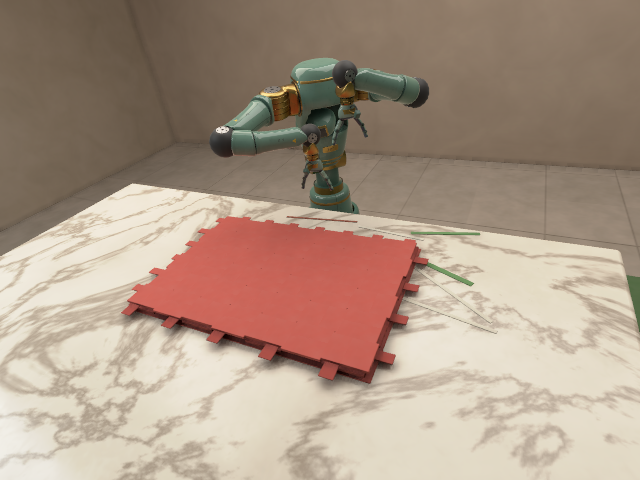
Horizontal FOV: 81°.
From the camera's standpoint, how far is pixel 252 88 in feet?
12.496

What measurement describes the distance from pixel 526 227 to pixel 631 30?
1407 millimetres

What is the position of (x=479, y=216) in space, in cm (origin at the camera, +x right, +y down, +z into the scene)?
(107.2, -15.8, 251.3)

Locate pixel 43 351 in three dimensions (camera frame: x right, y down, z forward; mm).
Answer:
(-688, 278, 930)

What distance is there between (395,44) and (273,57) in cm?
117.8

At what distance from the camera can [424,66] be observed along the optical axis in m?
2.990

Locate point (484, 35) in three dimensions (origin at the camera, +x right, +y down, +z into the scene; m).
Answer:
(1.190, -1.479, 2.703)

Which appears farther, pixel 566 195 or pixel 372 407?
pixel 566 195

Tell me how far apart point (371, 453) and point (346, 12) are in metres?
3.253

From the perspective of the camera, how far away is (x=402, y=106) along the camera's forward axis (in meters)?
3.242

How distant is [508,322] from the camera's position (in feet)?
2.716

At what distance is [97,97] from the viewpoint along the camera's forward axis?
377.0 centimetres

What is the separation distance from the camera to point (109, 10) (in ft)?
12.273

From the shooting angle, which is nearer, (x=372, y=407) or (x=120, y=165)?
(x=372, y=407)

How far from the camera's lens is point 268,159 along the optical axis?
385.3cm

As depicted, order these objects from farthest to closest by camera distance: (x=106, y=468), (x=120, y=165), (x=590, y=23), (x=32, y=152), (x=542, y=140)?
(x=120, y=165) → (x=32, y=152) → (x=542, y=140) → (x=590, y=23) → (x=106, y=468)

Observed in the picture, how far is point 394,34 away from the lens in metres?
2.958

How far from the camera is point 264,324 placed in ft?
2.869

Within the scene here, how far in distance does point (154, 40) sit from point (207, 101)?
814 mm

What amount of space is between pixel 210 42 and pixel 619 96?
11.470ft

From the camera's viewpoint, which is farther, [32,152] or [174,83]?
[174,83]

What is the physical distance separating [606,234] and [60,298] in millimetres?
2688

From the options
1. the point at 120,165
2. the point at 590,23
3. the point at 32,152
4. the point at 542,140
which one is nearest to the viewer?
the point at 590,23
